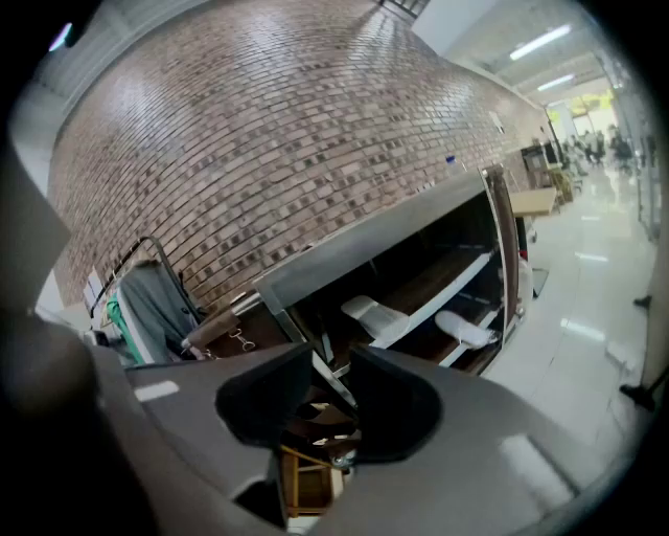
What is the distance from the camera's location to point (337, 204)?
789 millimetres

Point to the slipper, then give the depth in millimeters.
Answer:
(375,313), 495 millimeters

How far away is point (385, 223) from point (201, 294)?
0.952m

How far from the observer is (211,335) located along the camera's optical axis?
277 mm

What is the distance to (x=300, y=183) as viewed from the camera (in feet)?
2.419

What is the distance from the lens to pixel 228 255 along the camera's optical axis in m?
0.713

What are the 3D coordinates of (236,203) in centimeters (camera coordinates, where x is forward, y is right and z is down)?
(68.6, -49.3, -31.3)

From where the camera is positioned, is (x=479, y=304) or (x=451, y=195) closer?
(x=451, y=195)

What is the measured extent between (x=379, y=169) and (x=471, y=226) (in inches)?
22.72

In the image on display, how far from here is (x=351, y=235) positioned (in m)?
0.303

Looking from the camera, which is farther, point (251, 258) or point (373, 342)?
point (251, 258)

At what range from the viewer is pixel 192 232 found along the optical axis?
0.653 meters

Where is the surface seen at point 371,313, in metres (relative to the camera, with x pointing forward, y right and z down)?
(0.504, 0.121, 0.157)

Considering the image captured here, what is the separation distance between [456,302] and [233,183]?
4.262ft

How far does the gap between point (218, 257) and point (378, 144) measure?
1.090 meters

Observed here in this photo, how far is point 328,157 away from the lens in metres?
0.744

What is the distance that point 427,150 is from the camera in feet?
2.788

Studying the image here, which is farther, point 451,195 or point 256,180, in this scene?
point 256,180
